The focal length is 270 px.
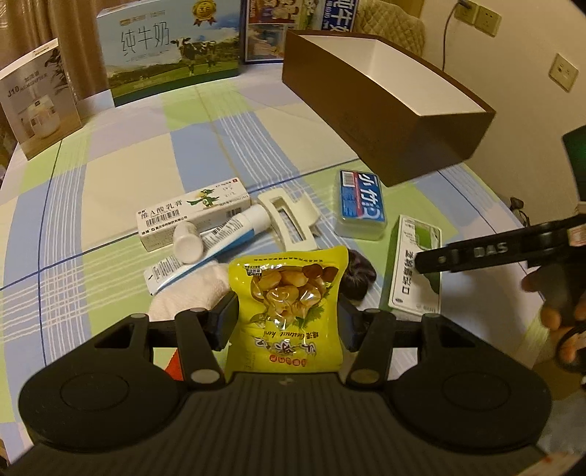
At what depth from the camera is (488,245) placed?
13.9 cm

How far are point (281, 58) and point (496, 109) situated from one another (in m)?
0.711

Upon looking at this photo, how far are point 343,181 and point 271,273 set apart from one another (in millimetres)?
200

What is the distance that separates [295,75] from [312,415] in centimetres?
53.0

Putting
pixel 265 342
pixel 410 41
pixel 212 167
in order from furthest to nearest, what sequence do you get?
pixel 410 41 → pixel 212 167 → pixel 265 342

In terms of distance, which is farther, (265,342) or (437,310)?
(437,310)

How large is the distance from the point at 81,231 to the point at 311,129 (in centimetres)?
36.7

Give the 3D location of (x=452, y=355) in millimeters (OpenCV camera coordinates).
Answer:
(46, 34, 61)

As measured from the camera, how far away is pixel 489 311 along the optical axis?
0.250 metres

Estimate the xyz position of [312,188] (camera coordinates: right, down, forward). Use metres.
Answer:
(0.032, -0.055, 0.339)

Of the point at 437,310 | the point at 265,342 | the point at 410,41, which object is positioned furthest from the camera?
the point at 410,41

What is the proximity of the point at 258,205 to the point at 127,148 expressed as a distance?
0.818 ft

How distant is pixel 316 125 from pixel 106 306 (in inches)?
15.56

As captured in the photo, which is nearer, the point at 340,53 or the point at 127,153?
the point at 127,153

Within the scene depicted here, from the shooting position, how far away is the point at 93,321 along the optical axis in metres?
0.211

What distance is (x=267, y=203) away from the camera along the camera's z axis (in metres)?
0.284

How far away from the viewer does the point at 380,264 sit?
0.924 ft

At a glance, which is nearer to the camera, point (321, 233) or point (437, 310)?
point (437, 310)

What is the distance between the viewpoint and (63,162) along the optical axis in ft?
1.080

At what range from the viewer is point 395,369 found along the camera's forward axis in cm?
21.2

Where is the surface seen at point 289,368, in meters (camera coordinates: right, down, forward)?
(0.001, 0.067, 0.123)

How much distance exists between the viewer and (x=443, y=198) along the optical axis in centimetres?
35.4

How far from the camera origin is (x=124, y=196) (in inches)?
11.96
